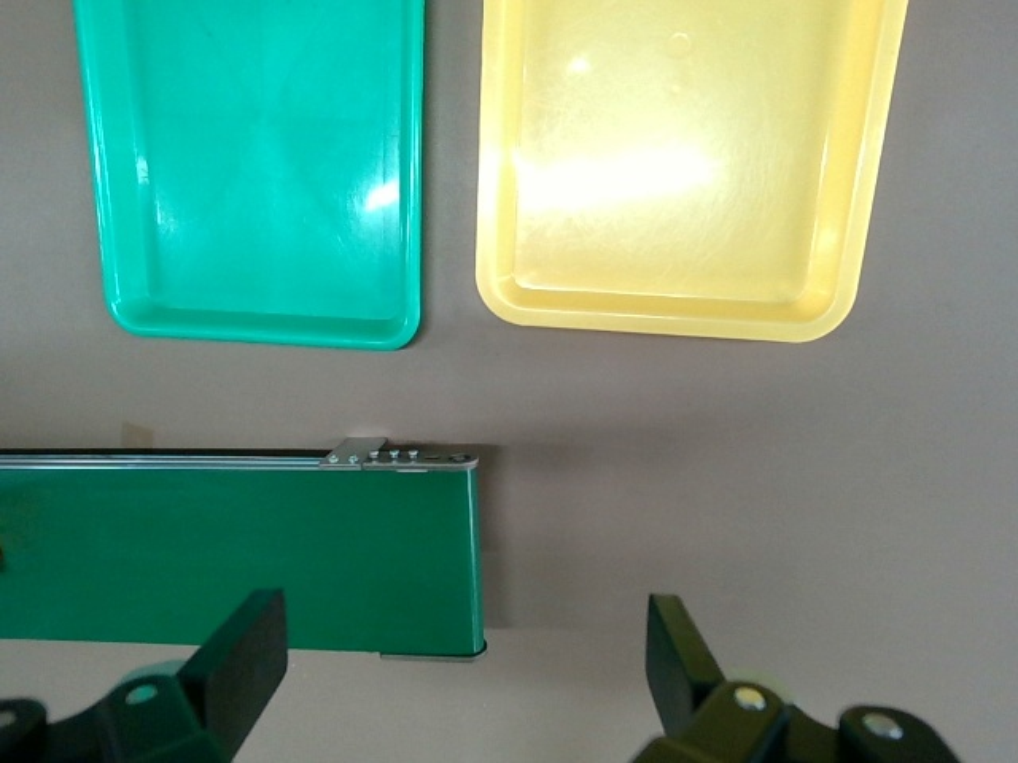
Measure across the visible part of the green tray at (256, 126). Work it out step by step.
Physical span ≈ 24.9 cm
Opposite edges: (94, 174), (419, 174)
Span in the image = 419 - 94 = 325 px
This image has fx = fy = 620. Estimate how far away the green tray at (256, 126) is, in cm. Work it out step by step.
Depth = focal length * physical span / span in the image = 620 * 24.9 / 325 = 47.5 cm
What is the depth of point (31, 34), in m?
0.47
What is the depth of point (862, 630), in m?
0.50
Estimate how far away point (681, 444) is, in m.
0.48
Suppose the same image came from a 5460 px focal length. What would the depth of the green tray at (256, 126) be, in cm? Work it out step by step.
Depth = focal length * physical span / span in the image = 5460 * 24.9 / 325 = 418.3 cm
